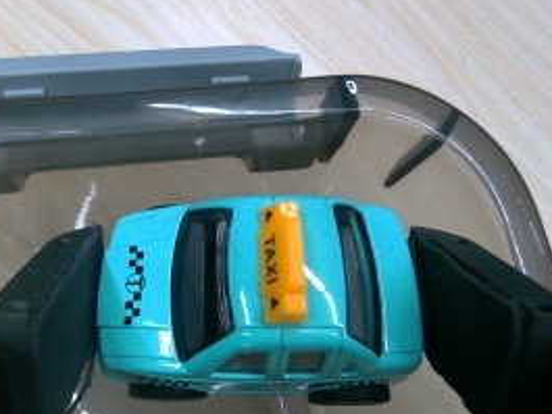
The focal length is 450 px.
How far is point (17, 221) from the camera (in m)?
0.212
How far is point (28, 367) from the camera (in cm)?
6.4
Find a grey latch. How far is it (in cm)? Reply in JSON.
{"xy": [184, 67], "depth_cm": 11.2}
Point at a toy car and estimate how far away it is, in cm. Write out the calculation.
Pixel: (257, 302)
Edges: (98, 299), (417, 299)
Size in the image = 417 − 98 = 319 px
Real size ≈ 5.9 cm
Distance from the camera = focal length × real size / size in the image = 450 × 5.9 / 319 = 8.3 cm
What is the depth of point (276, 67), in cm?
11.7
